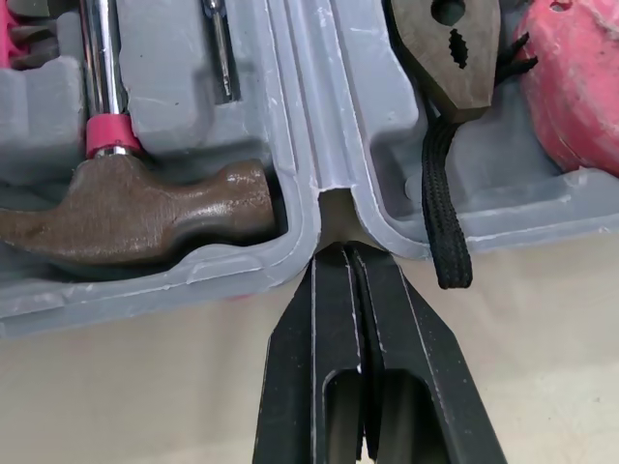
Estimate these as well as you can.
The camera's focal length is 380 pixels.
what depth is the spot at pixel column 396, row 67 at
Around 9.0 centimeters.
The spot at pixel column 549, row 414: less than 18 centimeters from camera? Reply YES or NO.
YES.
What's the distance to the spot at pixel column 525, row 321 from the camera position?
Around 10.5 centimeters.
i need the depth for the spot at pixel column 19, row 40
Around 9.5 centimeters.
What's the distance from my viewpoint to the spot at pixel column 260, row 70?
Around 8.8 centimeters.
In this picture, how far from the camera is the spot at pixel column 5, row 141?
Around 8.6 centimeters.
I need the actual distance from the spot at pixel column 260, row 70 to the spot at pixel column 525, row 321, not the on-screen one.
Around 9.7 centimeters.
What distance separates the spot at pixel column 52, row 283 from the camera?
Around 8.6 centimeters.
